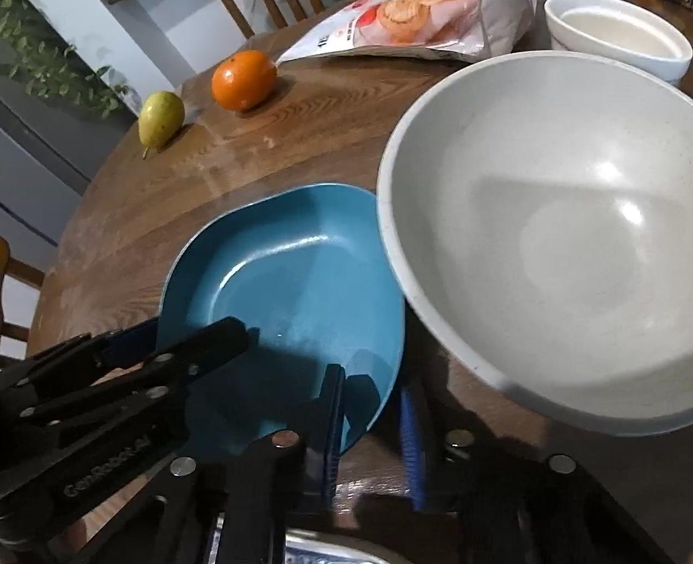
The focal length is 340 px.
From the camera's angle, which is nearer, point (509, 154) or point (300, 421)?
point (300, 421)

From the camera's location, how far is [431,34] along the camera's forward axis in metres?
0.174

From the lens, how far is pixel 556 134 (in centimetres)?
11.5

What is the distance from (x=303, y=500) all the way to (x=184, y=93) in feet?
1.725

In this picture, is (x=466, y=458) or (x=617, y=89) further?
(x=617, y=89)

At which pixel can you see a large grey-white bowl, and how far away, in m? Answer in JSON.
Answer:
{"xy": [581, 240], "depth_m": 0.115}

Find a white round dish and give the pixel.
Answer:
(618, 37)

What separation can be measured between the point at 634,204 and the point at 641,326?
5.2 cm

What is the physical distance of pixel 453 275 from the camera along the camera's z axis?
9.9 cm

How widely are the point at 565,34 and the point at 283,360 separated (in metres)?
0.205

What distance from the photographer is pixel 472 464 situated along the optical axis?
66 millimetres

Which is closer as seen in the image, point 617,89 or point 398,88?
point 617,89

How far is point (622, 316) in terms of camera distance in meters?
0.099

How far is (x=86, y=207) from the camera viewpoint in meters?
0.400

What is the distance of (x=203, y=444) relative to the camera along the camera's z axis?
138 millimetres

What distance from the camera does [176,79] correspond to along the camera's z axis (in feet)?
3.365

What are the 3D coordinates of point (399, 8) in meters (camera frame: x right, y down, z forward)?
(0.034, -0.195, 0.182)

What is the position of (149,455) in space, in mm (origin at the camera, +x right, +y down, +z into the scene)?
(-57, 49, 75)

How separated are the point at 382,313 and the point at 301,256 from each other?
5.5 cm
